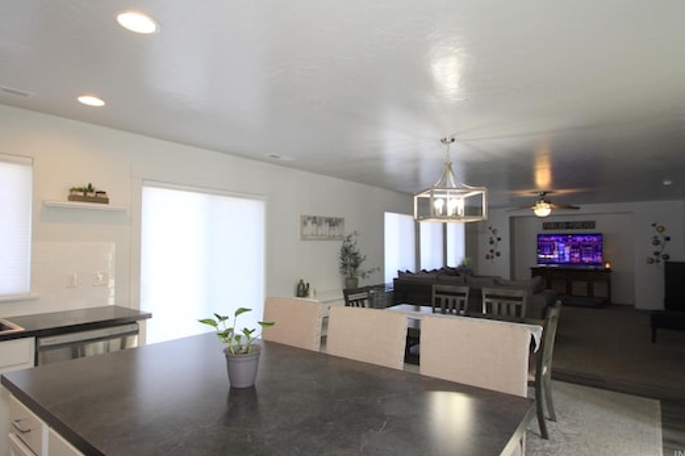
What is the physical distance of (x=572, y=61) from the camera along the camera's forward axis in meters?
2.09

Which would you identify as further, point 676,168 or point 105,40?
point 676,168

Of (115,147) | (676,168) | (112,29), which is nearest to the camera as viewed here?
(112,29)

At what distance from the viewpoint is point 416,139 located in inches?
149

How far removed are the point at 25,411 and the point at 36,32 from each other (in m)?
1.67

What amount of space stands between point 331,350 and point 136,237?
2494mm

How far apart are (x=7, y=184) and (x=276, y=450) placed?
3141 millimetres

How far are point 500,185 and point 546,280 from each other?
486 cm

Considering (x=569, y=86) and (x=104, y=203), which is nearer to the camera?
(x=569, y=86)

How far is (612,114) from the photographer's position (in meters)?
2.96

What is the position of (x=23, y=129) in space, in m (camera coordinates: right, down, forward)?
(-2.39, -0.74, 3.10)

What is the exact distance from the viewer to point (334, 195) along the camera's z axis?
20.5 ft

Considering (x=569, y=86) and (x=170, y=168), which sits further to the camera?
(x=170, y=168)

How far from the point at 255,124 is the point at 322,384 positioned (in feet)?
7.99

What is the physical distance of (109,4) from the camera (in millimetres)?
1667

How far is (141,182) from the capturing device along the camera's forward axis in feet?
12.6

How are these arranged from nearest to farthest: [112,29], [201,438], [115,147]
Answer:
1. [201,438]
2. [112,29]
3. [115,147]

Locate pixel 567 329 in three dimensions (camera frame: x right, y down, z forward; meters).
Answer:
(3.89, 1.74, 6.90)

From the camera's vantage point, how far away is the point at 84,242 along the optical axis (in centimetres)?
344

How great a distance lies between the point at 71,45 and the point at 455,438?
2.42 m

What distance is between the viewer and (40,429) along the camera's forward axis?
57.6 inches

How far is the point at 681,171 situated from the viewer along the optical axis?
525 cm

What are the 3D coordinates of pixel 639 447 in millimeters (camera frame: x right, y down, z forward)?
(2194, 1617, 2947)
